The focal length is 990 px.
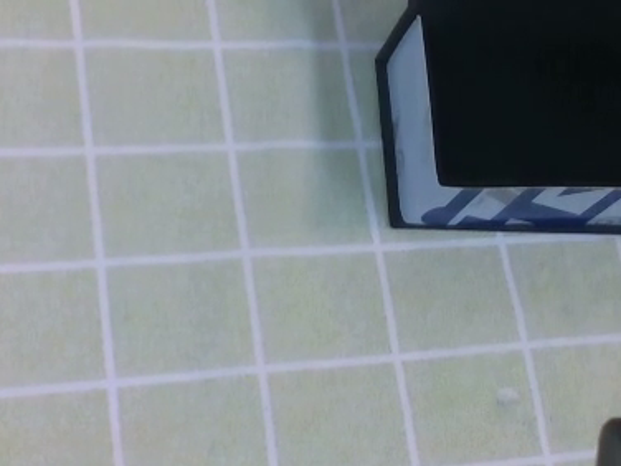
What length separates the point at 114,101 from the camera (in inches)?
13.44

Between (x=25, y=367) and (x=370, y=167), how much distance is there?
13.8 centimetres

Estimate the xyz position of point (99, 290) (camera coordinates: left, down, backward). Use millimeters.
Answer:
(67, 18, -317)

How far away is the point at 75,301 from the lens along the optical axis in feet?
1.03

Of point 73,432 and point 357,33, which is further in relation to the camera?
point 357,33

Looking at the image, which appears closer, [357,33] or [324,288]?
[324,288]

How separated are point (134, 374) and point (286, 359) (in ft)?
0.16

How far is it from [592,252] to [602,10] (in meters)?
0.09

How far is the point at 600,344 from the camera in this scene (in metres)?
0.36

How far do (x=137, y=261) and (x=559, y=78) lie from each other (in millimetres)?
156

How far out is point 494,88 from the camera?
0.34 meters

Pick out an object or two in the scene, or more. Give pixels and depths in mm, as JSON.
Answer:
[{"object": "case", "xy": [618, 42], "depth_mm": 359}]

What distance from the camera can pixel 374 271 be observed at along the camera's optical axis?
344mm

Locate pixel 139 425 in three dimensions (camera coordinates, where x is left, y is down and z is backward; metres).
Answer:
(0.053, 0.060, -0.305)

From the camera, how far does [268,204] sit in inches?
13.50

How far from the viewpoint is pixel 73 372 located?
0.30 meters

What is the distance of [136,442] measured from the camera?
303mm
